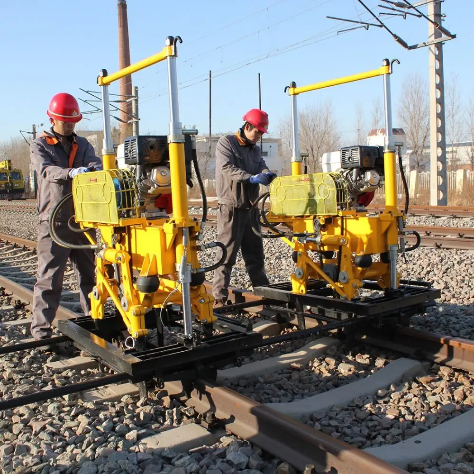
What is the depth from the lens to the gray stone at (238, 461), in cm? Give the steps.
Opposite edges: (227, 453), (245, 467)
Real span across the view ~ 11.5 cm
Apparent span = sqrt((245 - 227)**2 + (467 - 453)**2) = 23 px
Focal length ~ 550 px
Distance = focal length * real span / apparent span = 550 * 11.5 / 23 = 275.0 cm
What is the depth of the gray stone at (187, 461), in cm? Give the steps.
Opposite edges: (174, 465), (195, 460)
Real span across the view ~ 10.9 cm
Apparent span = sqrt((195 - 174)**2 + (465 - 460)**2) = 22 px
Distance = focal length * real span / apparent span = 550 * 10.9 / 22 = 272.5 cm
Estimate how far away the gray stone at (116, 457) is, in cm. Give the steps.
Opposite edges: (108, 458), (127, 454)
Real span across the view ~ 9.6 cm
Apparent span = sqrt((127 - 108)**2 + (458 - 454)**2) = 19 px
Distance = focal length * real span / apparent span = 550 * 9.6 / 19 = 277.9 cm
